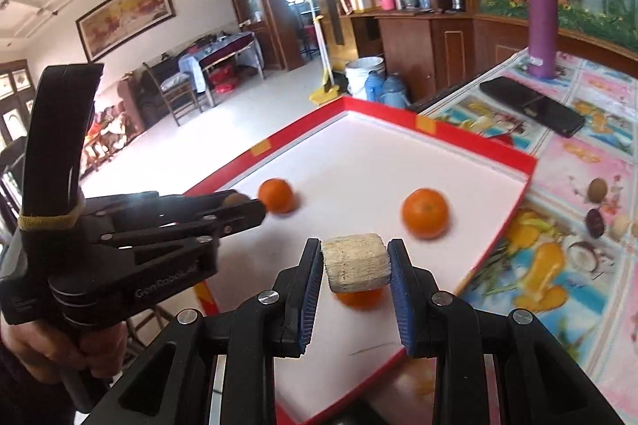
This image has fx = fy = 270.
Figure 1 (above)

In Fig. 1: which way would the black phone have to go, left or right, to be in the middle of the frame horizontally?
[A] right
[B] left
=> B
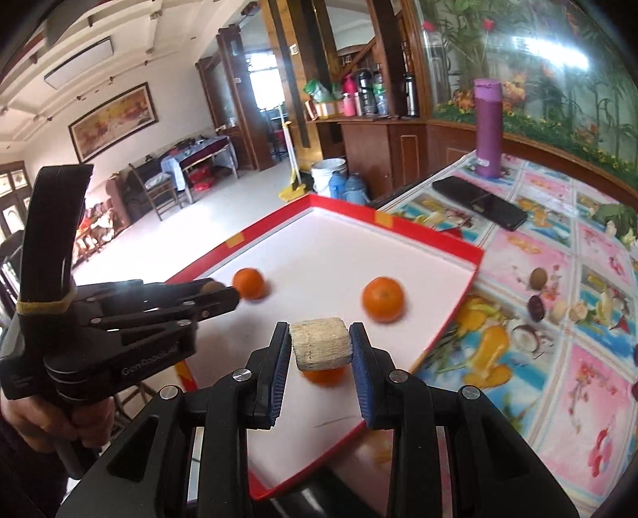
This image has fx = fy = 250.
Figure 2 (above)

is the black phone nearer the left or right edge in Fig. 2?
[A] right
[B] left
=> A
